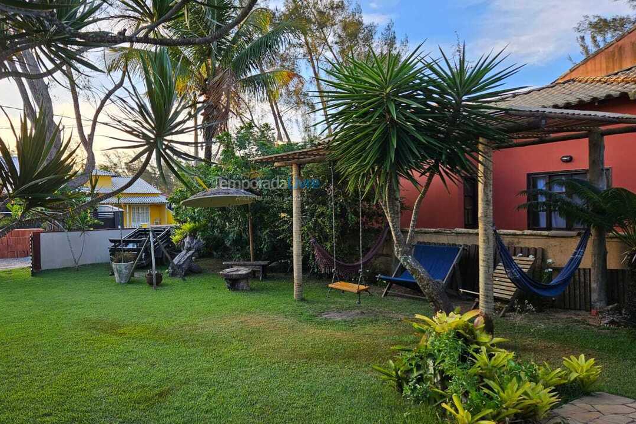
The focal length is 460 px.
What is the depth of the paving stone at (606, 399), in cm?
329.1
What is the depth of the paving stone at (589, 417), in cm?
299.2
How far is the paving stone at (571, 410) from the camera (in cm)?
311.9
